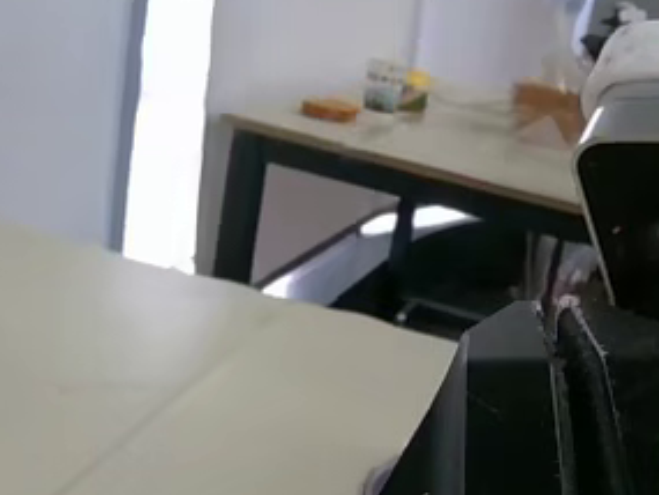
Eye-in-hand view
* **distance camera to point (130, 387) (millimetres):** 561
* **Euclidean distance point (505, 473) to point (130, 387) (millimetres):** 518
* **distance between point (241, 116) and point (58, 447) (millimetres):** 912
